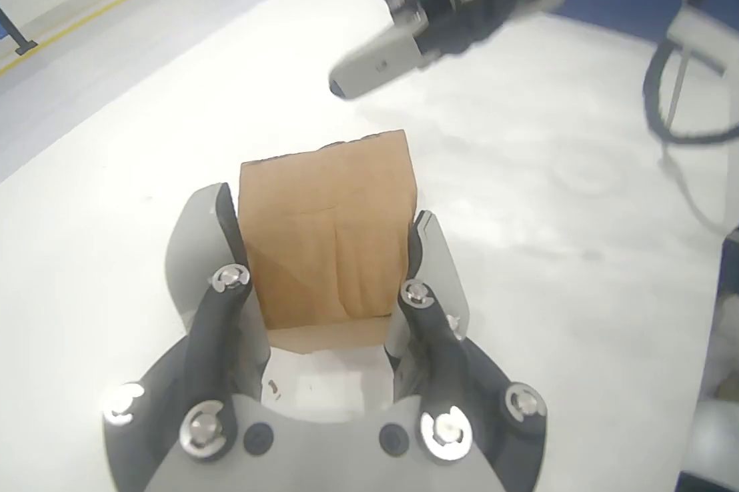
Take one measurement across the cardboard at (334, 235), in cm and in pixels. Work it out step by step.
Physical size ≈ 7.5 cm
Opposite edges: (316, 150), (353, 319)
Size in pixels = √((353 − 316)² + (319 − 150)²) = 173 px
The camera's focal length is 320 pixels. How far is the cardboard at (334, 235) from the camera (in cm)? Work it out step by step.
Distance from the camera = focal length × physical size ÷ size in pixels = 320 × 7.5 ÷ 173 = 13.9 cm
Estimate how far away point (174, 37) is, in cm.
181.5
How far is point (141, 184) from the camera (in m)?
0.310
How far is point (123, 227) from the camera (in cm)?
28.3
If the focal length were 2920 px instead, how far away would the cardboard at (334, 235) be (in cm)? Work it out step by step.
Distance from the camera = focal length × physical size ÷ size in pixels = 2920 × 7.5 ÷ 173 = 126.6 cm
